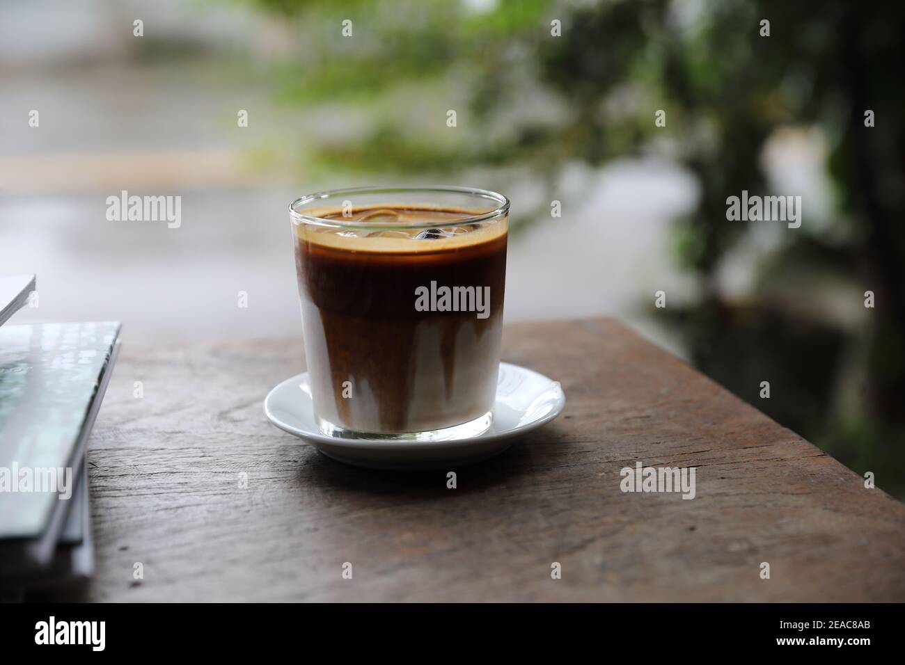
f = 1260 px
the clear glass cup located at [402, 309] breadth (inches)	3.8
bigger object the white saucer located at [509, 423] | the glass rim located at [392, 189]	white saucer
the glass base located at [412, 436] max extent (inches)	2.6
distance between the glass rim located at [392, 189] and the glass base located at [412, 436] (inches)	4.7
